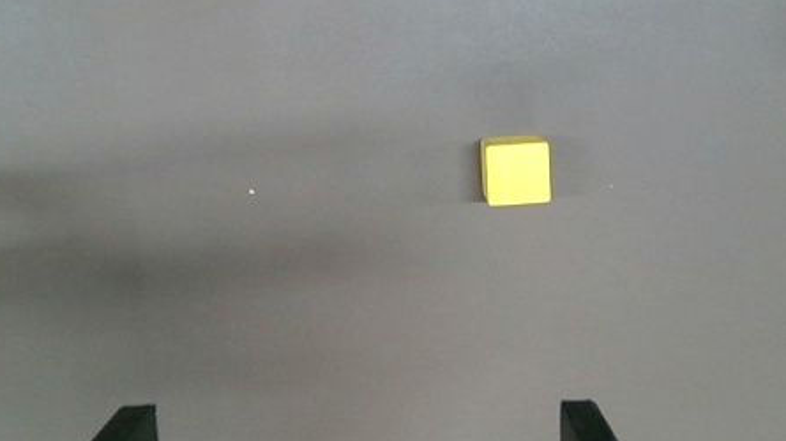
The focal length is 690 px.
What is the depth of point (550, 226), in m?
0.60
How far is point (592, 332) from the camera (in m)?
0.61
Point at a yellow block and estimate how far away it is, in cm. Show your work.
Pixel: (513, 163)
Edges: (513, 136), (517, 203)
Apparent span = sqrt((517 - 513)^2 + (203 - 136)^2) = 67 px
Actual span ≈ 5.4 cm
Depth = focal length * actual span / apparent span = 690 * 5.4 / 67 = 55.6 cm
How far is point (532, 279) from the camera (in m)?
0.61
